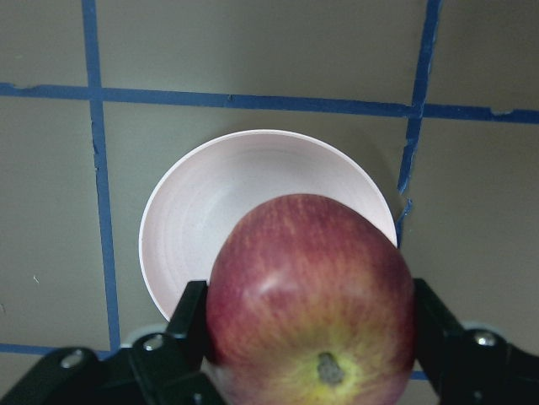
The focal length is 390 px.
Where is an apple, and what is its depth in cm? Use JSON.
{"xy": [312, 322], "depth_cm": 10.8}
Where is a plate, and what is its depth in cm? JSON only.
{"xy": [242, 169], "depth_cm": 29.8}
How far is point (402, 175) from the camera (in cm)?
30.5
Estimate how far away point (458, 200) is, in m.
0.310
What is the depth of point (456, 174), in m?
0.304
